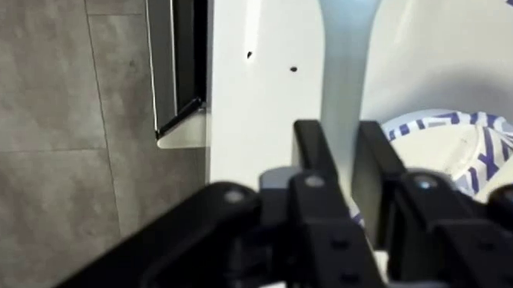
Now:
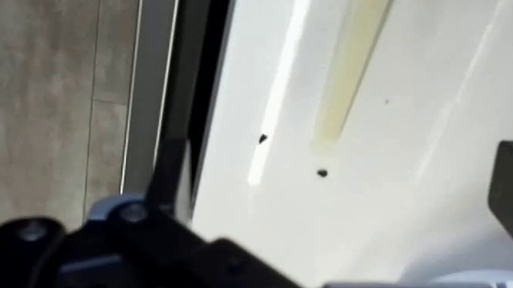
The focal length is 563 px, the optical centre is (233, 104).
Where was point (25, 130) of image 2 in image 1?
[33, 54]
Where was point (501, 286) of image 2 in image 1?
[419, 121]
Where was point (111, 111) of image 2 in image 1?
[107, 23]
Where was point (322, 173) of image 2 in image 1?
[293, 69]
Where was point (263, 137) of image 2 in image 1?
[249, 54]
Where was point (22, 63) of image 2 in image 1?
out of view
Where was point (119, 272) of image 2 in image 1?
on the gripper
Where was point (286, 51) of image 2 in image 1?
out of view
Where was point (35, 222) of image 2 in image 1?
on the gripper
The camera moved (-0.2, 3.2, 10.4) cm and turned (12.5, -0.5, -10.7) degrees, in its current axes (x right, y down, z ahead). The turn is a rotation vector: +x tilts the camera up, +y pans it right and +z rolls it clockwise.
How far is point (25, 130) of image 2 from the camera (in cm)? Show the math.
In image 1: (33, 54)
Lens distortion: small
Corrected for the turn = (33, 54) rotated by (-12.5, 0.5, 10.7) degrees = (40, 141)
Parallax in x = 40 - 25 = 15 px
Pixels from centre = 40 - 233 = -193 px
Depth = (focal length · move right - pixels from centre · move ahead) / parallax = (563 · (-0.2) - (-193) · 10.4) / 15 = (-112.6 - (-2007.2)) / 15 = 1894.6 / 15 = 126.3 cm
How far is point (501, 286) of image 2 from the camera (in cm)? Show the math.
In image 1: (419, 121)
Lens distortion: small
Corrected for the turn = (419, 121) rotated by (-12.5, 0.5, 10.7) degrees = (413, 283)
Parallax in x = 413 - 501 = -88 px
Pixels from centre = 413 - 233 = 180 px
Depth = (focal length · move right - pixels from centre · move ahead) / parallax = (563 · (-0.2) - 180 · 10.4) / (-88) = (-112.6 - 1872) / (-88) = -1984.6 / (-88) = 22.6 cm
